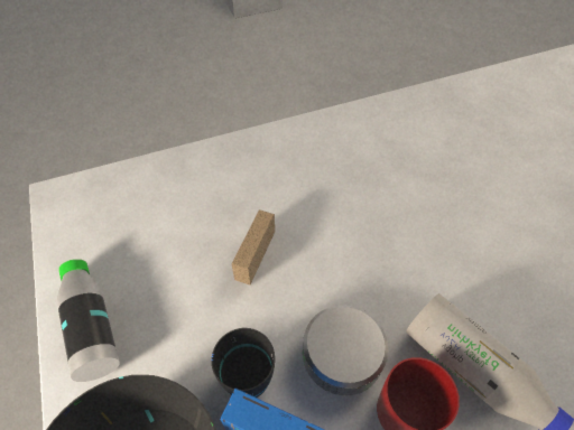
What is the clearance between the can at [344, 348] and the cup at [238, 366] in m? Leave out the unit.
0.03
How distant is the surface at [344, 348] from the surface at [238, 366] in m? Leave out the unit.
0.11
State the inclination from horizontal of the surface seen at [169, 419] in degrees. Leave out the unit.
1
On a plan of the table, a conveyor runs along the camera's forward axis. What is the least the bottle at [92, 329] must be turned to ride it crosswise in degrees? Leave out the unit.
65
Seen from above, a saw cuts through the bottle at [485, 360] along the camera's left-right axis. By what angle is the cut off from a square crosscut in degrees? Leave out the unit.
43
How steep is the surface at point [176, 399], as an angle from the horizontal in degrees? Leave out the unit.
75
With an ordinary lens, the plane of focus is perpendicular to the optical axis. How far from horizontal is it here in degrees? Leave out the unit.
36
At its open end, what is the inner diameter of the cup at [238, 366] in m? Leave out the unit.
0.06
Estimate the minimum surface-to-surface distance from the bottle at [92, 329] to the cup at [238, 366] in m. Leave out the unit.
0.10
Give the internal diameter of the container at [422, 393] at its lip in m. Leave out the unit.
0.06
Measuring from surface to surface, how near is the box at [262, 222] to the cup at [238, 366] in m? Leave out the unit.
0.08
